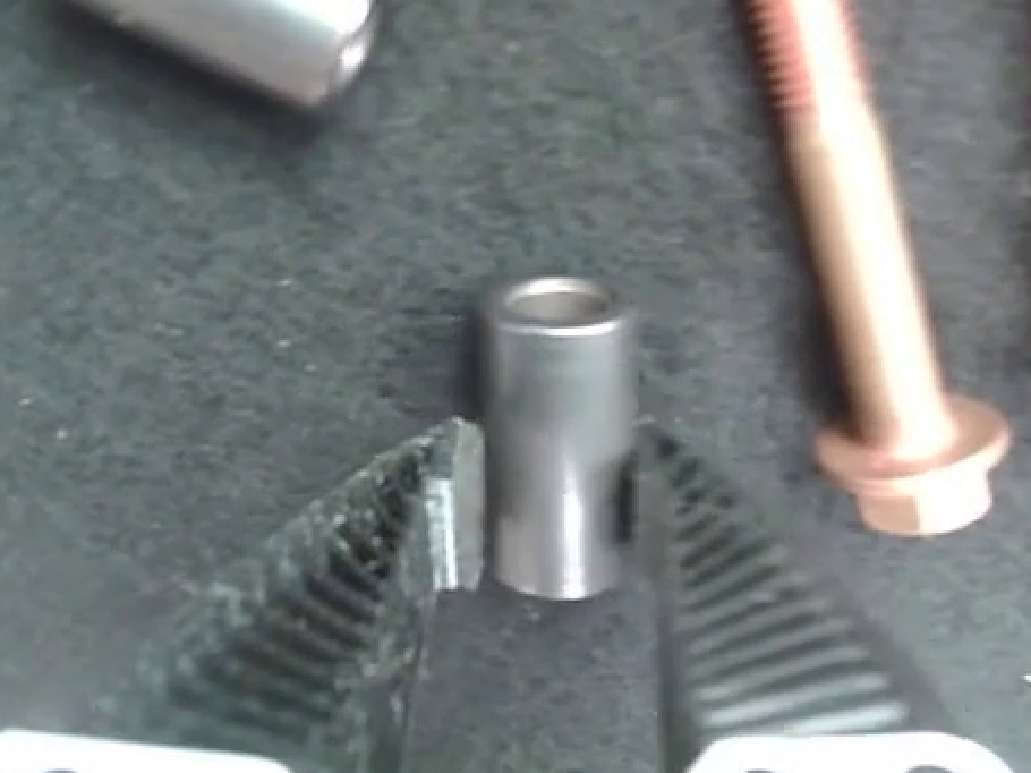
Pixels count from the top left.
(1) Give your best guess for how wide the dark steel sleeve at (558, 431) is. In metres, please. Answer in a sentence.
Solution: That'd be about 0.019 m.
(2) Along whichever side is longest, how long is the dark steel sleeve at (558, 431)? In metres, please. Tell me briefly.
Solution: Best guess, 0.040 m.
